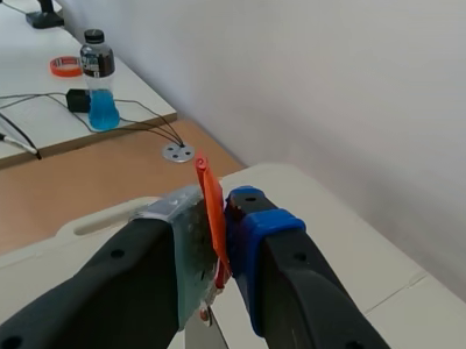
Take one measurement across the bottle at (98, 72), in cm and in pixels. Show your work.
True size ~ 22.9 cm
Endpoints: (94, 29), (105, 129)
Size in the image = sqrt((105 - 94)**2 + (129 - 29)**2) = 101 px
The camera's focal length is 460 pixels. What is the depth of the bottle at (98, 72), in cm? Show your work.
Depth = focal length * true size / size in the image = 460 * 22.9 / 101 = 104.3 cm
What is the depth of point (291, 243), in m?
0.097
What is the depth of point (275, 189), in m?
0.634
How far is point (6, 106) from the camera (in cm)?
109.0
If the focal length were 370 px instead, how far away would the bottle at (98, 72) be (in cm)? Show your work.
Depth = focal length * true size / size in the image = 370 * 22.9 / 101 = 83.9 cm
